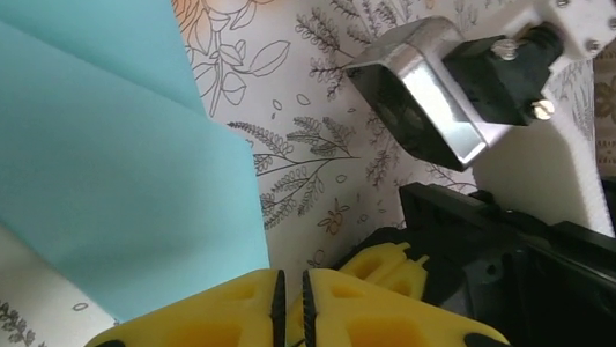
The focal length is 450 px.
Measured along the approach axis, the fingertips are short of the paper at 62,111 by 1.7 centimeters.
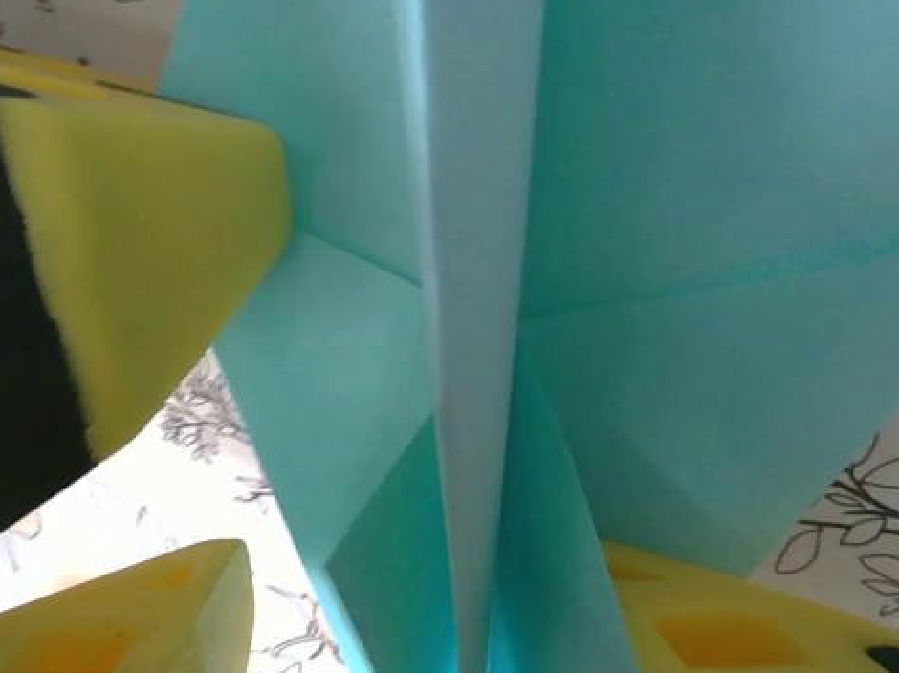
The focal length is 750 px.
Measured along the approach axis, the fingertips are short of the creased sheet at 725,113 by 0.9 centimeters.
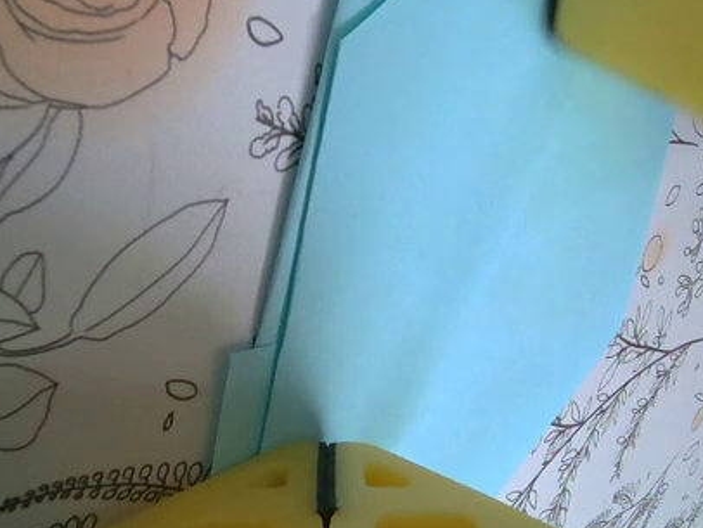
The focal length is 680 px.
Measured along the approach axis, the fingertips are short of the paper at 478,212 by 2.5 centimeters.
